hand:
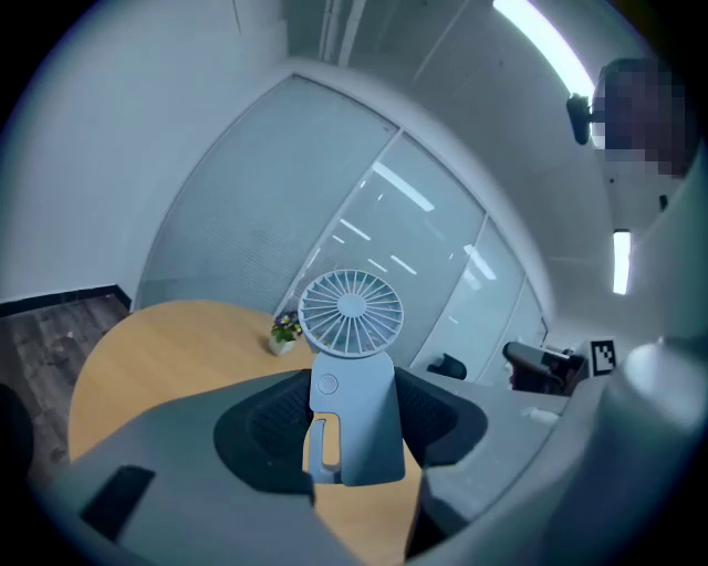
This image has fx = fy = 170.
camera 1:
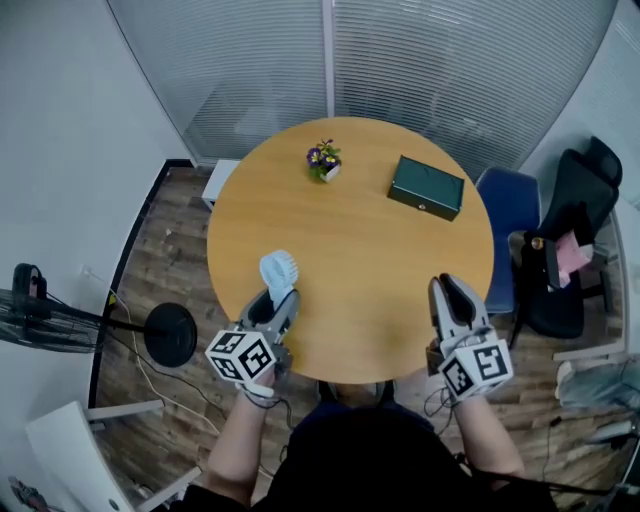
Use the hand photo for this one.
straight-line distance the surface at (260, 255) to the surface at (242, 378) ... 82.5cm
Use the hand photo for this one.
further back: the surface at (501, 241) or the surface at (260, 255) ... the surface at (501, 241)
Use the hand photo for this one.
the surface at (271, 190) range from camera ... 95.4cm
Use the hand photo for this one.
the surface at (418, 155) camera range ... 115.2cm
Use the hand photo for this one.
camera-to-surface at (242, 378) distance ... 33.5cm
